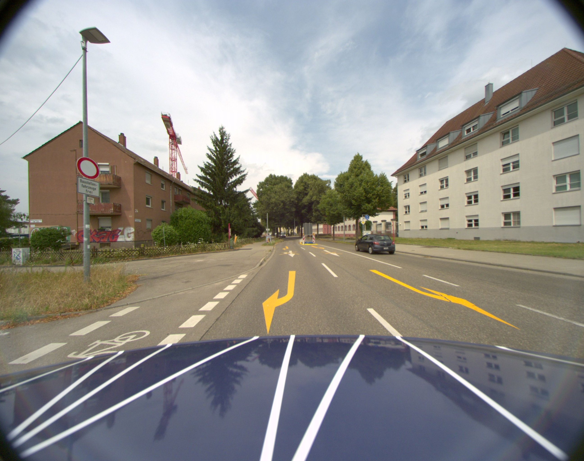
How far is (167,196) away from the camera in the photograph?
2824cm

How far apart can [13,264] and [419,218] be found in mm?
41844

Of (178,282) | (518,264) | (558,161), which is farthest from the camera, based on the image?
(558,161)

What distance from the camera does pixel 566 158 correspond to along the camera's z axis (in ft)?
53.2

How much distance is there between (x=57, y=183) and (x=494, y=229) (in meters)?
44.7

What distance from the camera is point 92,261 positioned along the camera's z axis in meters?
11.7

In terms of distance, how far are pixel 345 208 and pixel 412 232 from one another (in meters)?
16.0

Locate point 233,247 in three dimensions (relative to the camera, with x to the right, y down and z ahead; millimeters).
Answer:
(-5776, 1458, 19971)

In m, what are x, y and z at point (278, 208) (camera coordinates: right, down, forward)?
(-3.04, -5.14, 42.84)

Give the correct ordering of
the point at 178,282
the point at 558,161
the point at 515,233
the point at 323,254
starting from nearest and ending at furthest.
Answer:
the point at 178,282, the point at 323,254, the point at 558,161, the point at 515,233

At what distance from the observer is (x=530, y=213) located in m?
18.4

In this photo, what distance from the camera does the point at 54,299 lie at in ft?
15.3

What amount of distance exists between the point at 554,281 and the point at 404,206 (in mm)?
31406

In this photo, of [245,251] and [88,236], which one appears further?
[88,236]

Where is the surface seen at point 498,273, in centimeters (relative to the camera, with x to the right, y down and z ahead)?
(811, 161, 810)

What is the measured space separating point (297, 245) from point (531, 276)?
21.1 m

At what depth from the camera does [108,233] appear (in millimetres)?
20916

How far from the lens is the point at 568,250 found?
42.5ft

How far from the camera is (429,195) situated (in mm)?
30007

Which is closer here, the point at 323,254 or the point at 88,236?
the point at 323,254

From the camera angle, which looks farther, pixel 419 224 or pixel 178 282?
pixel 419 224

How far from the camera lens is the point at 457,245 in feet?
60.7

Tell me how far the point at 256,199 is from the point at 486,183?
4781 centimetres
